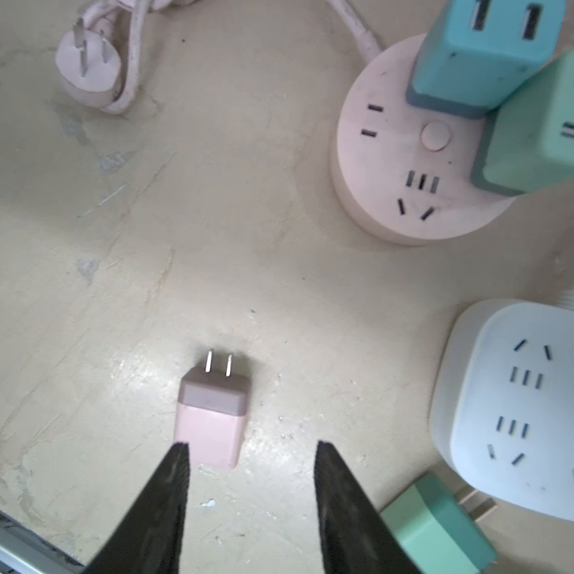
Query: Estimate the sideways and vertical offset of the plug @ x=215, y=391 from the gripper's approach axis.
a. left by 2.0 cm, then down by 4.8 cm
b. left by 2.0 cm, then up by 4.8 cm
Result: a. left by 2.0 cm, then down by 4.8 cm
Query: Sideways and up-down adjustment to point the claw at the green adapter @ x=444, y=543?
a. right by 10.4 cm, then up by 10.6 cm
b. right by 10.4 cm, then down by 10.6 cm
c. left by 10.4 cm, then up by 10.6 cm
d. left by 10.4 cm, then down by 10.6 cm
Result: b. right by 10.4 cm, then down by 10.6 cm
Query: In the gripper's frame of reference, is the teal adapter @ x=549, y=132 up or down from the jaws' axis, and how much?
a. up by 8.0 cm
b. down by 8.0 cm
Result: a. up by 8.0 cm
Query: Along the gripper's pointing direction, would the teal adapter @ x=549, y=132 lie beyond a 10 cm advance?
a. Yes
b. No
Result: b. No
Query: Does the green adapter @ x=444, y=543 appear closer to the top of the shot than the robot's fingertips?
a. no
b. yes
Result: a. no
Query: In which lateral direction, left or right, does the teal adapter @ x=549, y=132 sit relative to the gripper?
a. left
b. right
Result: b. right
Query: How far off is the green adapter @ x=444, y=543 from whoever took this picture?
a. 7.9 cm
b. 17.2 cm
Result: b. 17.2 cm
